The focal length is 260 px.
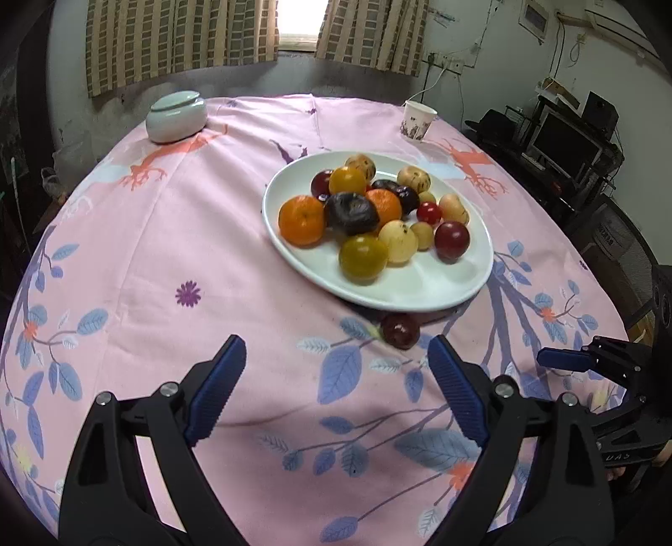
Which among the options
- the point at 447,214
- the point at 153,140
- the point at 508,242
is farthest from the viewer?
the point at 153,140

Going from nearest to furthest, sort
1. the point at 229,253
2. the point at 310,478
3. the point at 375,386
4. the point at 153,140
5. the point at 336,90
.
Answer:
the point at 310,478 < the point at 375,386 < the point at 229,253 < the point at 153,140 < the point at 336,90

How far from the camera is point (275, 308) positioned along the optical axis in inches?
8.04

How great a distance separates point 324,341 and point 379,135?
1.487 feet

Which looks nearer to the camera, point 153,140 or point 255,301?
point 255,301

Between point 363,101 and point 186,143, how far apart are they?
20.08 inches

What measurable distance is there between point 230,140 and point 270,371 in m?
0.404

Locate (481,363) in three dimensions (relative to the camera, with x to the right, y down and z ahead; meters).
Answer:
(0.131, 0.086, 0.193)

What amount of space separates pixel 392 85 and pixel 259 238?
117.8 centimetres

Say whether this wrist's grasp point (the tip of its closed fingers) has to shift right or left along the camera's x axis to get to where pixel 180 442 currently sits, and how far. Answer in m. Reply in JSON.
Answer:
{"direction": "left", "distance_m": 0.041}

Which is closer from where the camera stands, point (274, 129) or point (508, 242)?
point (508, 242)

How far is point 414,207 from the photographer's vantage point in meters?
0.279

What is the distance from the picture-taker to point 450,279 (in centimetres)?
24.3

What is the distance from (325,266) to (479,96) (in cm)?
150.0

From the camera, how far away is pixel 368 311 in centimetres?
20.9

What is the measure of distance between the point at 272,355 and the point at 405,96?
1317mm

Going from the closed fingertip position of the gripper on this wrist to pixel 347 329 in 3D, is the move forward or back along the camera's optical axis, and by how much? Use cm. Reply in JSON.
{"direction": "forward", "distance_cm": 6.7}

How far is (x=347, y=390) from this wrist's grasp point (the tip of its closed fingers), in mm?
65

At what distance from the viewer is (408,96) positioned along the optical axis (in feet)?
3.436

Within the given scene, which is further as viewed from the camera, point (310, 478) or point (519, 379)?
point (519, 379)

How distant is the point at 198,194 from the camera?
0.936 ft

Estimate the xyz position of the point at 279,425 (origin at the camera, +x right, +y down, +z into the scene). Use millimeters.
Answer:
(-37, 105, 146)

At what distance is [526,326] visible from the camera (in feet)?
0.733

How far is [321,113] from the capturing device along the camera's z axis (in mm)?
524

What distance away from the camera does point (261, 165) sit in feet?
1.136

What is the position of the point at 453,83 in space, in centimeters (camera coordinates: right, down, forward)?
(62.0, -96.5, 99.8)

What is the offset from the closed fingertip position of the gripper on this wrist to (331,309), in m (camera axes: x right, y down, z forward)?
(-0.003, 0.000, 0.076)
